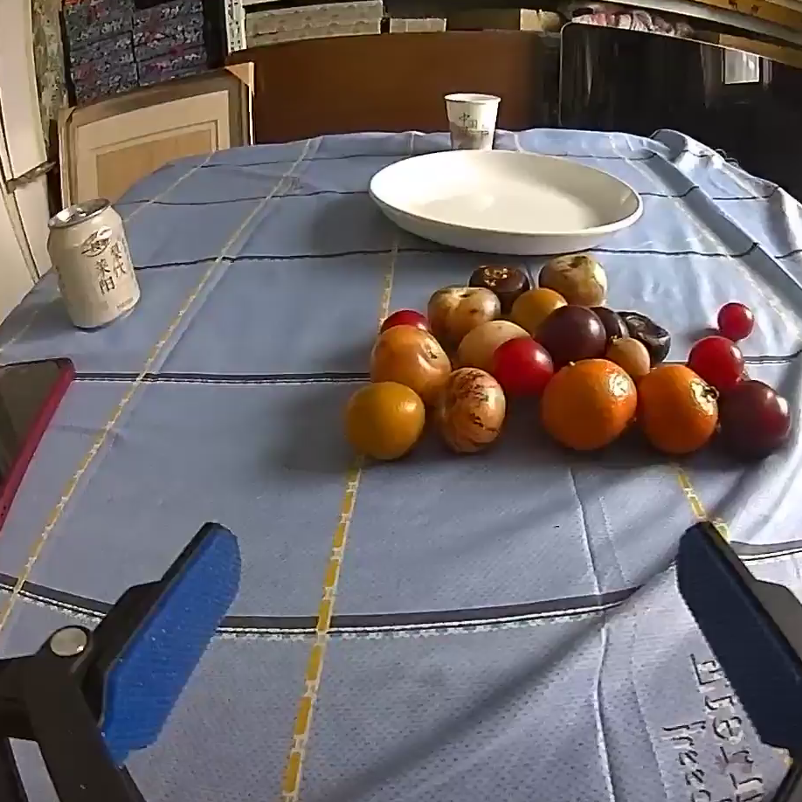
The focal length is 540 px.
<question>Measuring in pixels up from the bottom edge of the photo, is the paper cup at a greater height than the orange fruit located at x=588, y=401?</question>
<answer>yes</answer>
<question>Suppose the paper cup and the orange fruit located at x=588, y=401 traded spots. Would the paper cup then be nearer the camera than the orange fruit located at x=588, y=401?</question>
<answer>yes</answer>
